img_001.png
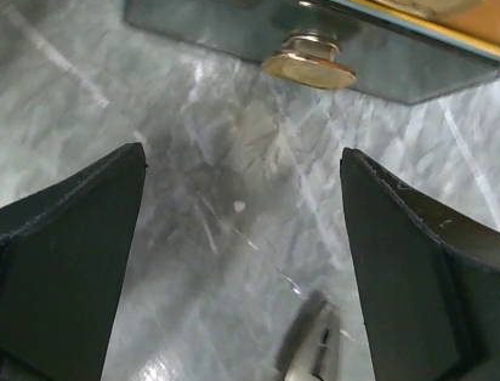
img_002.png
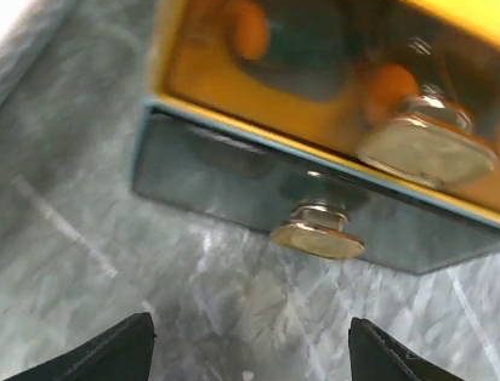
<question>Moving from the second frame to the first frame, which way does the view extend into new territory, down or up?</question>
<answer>Down.</answer>
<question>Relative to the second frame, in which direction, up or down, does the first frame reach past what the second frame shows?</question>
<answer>Down.</answer>
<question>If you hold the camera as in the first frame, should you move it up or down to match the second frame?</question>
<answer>Up.</answer>
